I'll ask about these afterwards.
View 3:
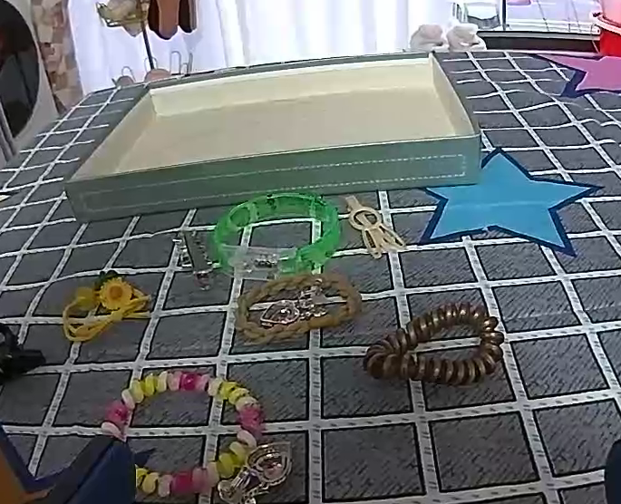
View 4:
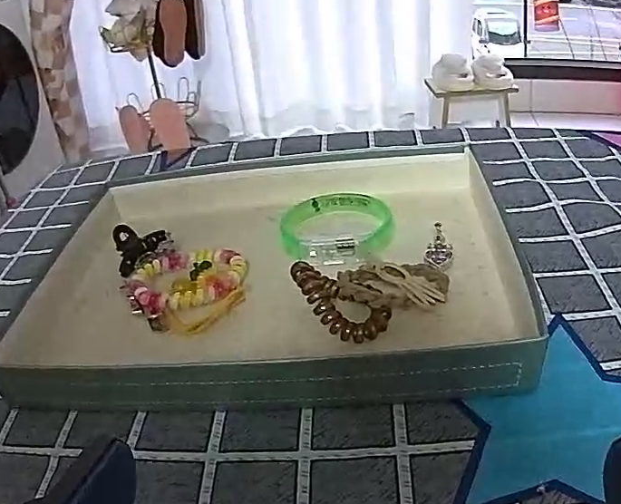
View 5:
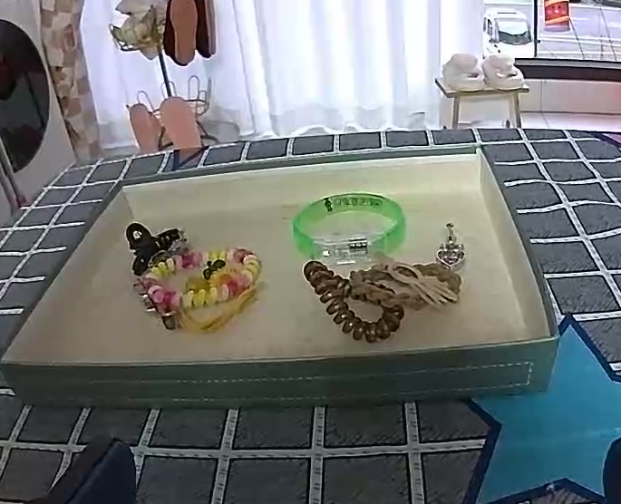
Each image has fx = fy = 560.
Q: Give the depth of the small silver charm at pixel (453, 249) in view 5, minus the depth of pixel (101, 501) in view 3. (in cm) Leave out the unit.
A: 24.8
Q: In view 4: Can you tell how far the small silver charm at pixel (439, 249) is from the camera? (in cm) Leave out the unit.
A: 33.9
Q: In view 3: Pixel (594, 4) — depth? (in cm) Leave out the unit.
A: 188.6
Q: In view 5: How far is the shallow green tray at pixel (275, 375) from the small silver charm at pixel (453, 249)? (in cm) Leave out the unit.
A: 15.1
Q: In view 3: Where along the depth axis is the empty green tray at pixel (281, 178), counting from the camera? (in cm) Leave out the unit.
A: 35.9
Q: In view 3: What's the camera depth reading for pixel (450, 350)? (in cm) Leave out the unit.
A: 23.8
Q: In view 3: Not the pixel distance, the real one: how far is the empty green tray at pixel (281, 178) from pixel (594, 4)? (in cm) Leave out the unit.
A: 214.4
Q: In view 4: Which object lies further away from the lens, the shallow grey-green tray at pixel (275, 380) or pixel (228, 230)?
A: pixel (228, 230)
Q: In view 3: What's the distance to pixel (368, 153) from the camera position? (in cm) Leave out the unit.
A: 34.6
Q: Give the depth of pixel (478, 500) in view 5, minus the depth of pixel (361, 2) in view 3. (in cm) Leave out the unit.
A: -166.4
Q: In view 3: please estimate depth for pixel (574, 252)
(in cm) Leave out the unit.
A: 28.6
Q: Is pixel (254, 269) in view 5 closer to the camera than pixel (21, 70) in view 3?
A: yes
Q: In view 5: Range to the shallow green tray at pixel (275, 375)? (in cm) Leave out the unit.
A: 24.6
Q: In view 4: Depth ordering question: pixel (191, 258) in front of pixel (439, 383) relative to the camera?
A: no
